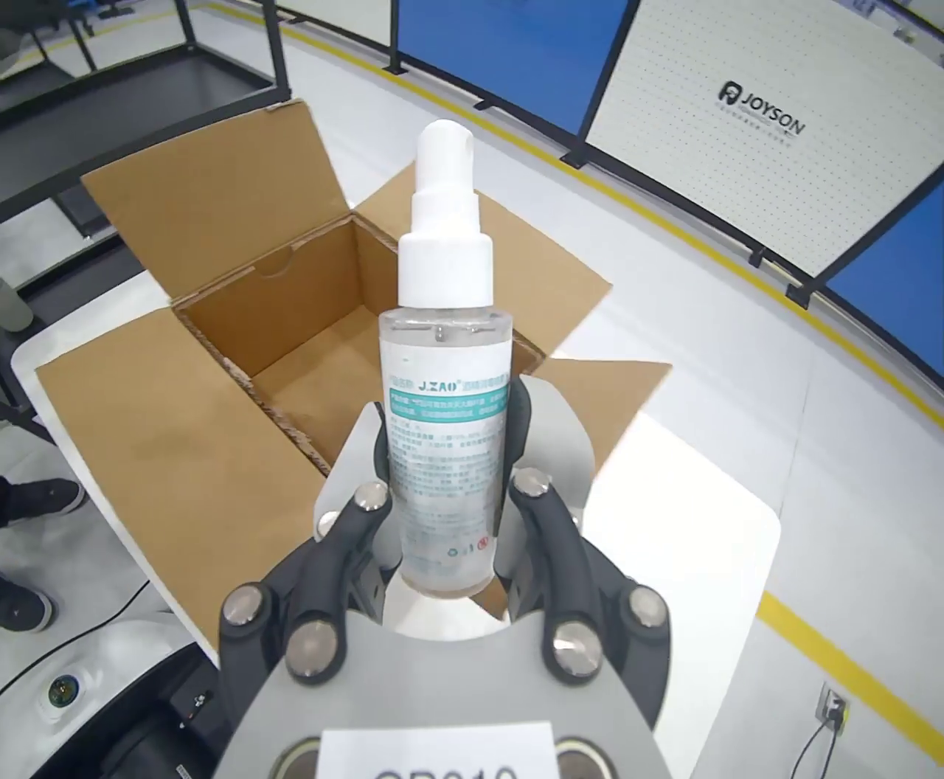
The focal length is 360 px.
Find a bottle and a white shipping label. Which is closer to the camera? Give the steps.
Bottle: pixel (447, 344), depth ~ 9.2 cm
White shipping label: pixel (519, 750), depth ~ 4.6 cm
Comparison: 4.6 < 9.2
Answer: white shipping label
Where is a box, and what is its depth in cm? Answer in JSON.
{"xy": [211, 414], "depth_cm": 28.3}
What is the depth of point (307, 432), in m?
0.444
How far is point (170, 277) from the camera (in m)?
0.332
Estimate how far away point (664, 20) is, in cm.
149.1
